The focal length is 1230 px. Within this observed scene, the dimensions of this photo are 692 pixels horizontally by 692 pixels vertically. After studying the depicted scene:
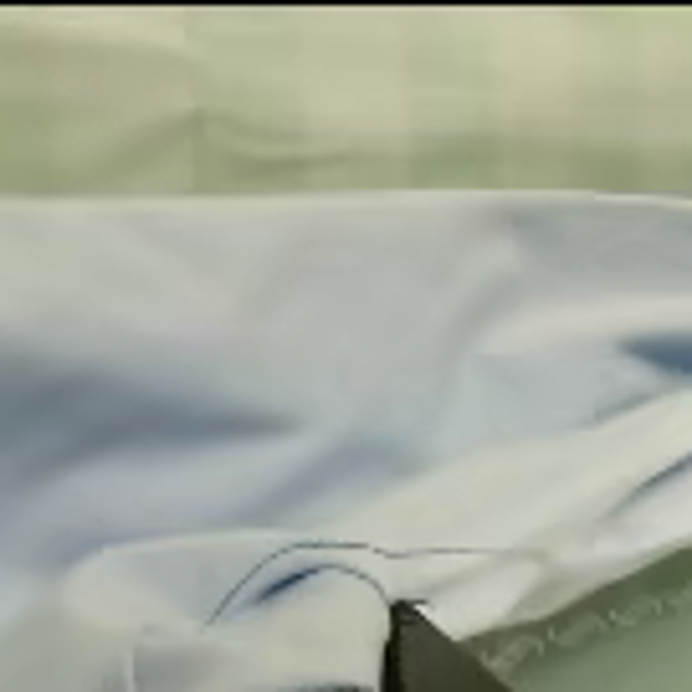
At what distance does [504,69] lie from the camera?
408mm

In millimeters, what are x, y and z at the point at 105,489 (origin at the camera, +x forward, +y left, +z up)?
(316, 62, -37)

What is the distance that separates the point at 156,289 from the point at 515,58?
0.157 meters

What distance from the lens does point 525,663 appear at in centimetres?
41.6

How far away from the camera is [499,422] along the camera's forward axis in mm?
409

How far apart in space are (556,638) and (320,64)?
0.690ft

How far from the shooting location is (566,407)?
0.429 m

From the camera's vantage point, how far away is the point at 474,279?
39.9 cm

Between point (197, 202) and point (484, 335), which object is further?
point (484, 335)

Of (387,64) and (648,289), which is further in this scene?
(648,289)

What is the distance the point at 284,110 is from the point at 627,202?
0.150 meters

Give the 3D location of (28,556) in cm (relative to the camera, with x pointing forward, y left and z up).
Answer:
(30.3, 7.8, -5.2)

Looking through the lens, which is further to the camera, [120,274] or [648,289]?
[648,289]

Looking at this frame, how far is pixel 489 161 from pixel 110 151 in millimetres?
136

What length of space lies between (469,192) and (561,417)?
0.087 m

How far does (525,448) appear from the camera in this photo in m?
0.413

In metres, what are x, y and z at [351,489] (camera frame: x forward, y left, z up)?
(0.367, -0.002, -0.043)

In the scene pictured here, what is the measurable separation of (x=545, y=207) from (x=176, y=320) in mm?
151

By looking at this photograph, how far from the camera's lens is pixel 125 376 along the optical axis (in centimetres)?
31.5

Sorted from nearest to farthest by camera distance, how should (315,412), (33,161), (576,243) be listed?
(33,161) < (315,412) < (576,243)

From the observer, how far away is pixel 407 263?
0.381 metres

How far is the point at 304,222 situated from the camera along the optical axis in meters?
0.357

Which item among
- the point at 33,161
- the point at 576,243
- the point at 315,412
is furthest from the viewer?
the point at 576,243
